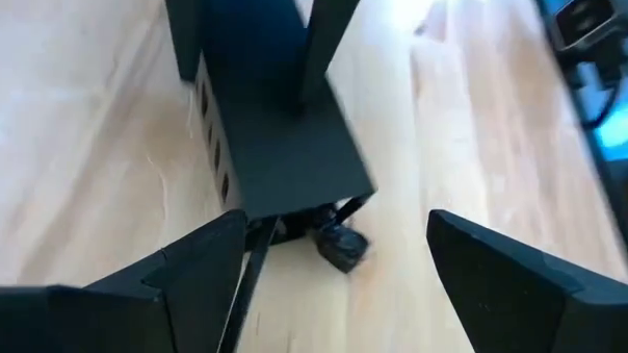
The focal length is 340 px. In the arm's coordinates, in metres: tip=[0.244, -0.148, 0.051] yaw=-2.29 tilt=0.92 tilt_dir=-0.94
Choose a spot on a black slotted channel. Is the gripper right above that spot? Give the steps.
Black slotted channel: at (264, 114)
Where the gripper would land: (286, 270)
Gap right in the image ≈ -0.022 m
Gap up in the image ≈ 0.051 m
Image right, in the arm's axes = (cos(yaw), sin(yaw)) = (cos(-2.29), sin(-2.29)) = (-0.659, -0.752)
Image up, in the arm's axes = (-sin(yaw), cos(yaw)) = (0.752, -0.659)
Move = gap right × image right + gap up × image up = -0.022 × (-0.659, -0.752) + 0.051 × (0.752, -0.659) = (0.053, -0.017) m
New position = tip + move = (0.244, -0.148) + (0.053, -0.017) = (0.297, -0.165) m
Length of the move = √(0.053² + (-0.017)²) = 0.056 m
Lined up (within 0.02 m)? 0.056 ≥ 0.02, so no
